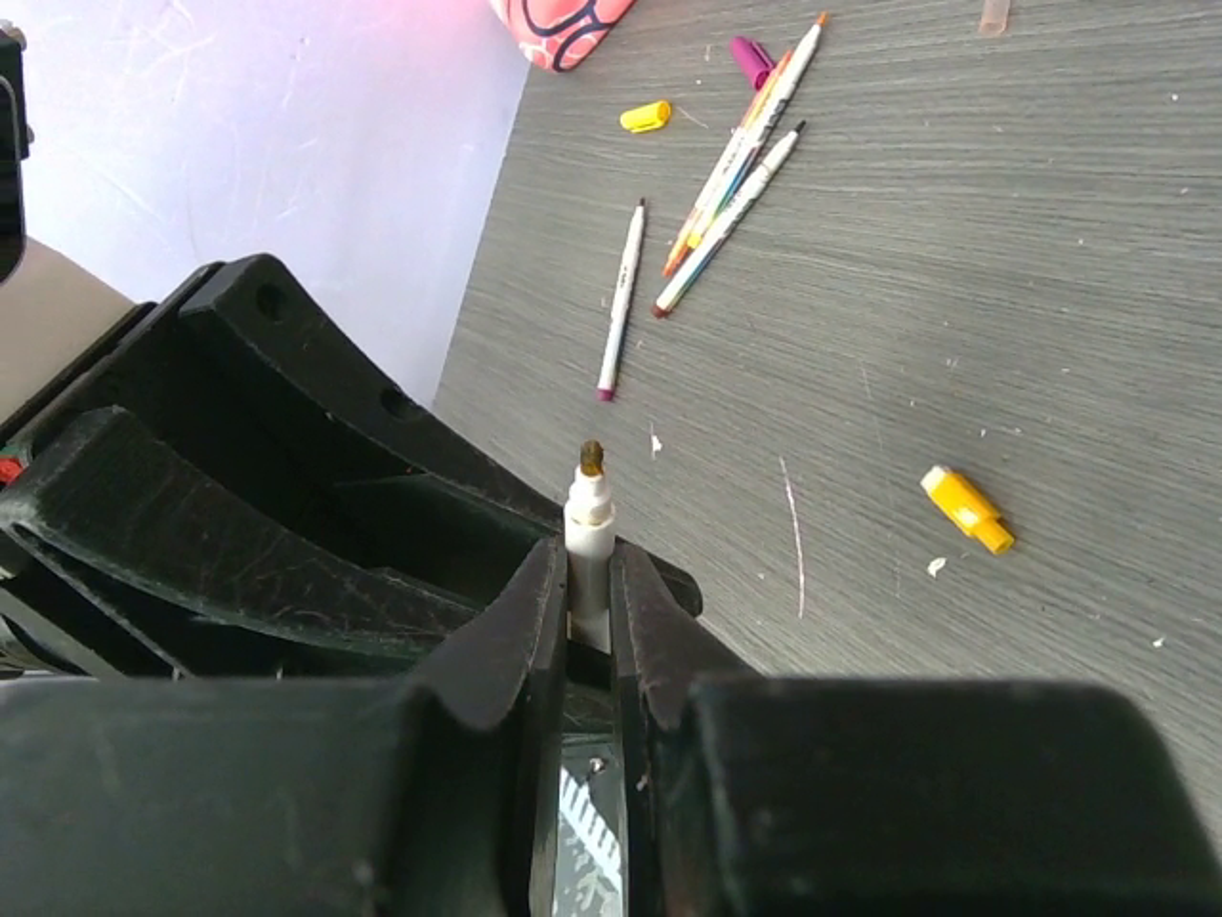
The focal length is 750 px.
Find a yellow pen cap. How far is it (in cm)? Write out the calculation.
Position in the image: (948, 488)
Opposite edges: (930, 471), (1007, 548)
Apparent size = √((1007 − 930)² + (548 − 471)²) = 109 px
True size ≈ 4.1 cm
Distance = focal length × true size / apparent size = 750 × 4.1 / 109 = 28.2 cm
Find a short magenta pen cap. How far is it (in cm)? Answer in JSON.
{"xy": [749, 52], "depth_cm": 42.1}
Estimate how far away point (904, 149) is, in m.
0.34
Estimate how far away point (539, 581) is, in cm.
11.7
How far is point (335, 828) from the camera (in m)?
0.03
